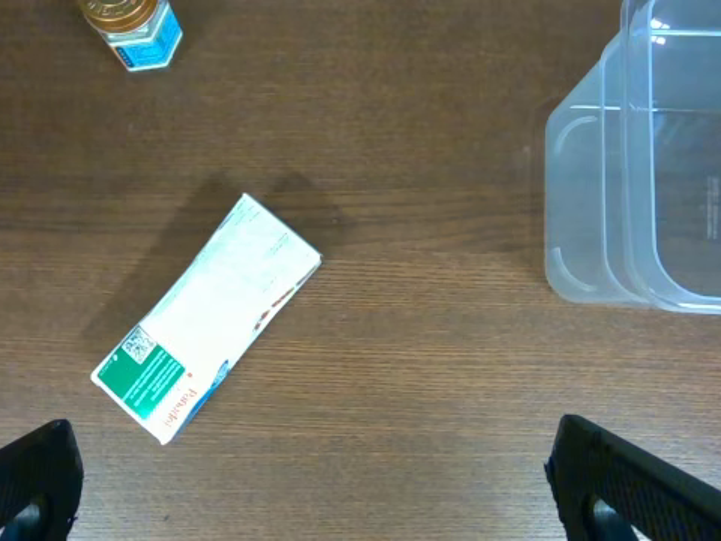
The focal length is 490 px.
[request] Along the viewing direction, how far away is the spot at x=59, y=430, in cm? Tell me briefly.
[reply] The z-distance from the camera to the spot at x=59, y=430 is 8.4 centimetres.
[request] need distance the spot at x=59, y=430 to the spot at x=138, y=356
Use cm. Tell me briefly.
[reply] Straight-line distance, the spot at x=59, y=430 to the spot at x=138, y=356: 15.0 centimetres.
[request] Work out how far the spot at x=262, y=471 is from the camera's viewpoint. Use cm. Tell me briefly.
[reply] In camera coordinates, the spot at x=262, y=471 has a depth of 25.4 centimetres.
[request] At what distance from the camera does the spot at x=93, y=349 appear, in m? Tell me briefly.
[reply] The camera sees the spot at x=93, y=349 at a depth of 0.255 metres.
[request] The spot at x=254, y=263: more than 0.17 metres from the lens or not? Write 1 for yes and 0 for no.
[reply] 1
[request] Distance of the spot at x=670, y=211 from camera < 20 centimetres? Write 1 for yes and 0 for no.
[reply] 0
